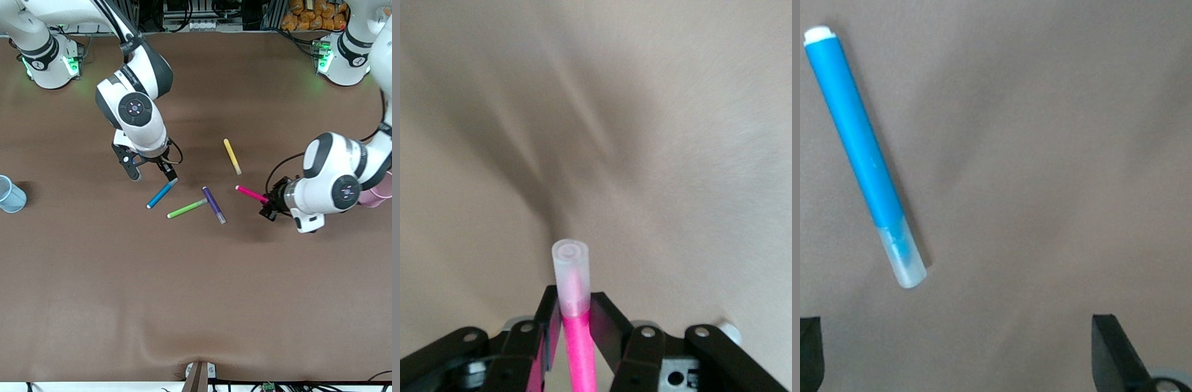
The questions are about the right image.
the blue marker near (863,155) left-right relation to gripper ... left
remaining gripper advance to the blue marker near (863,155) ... 2.1 inches
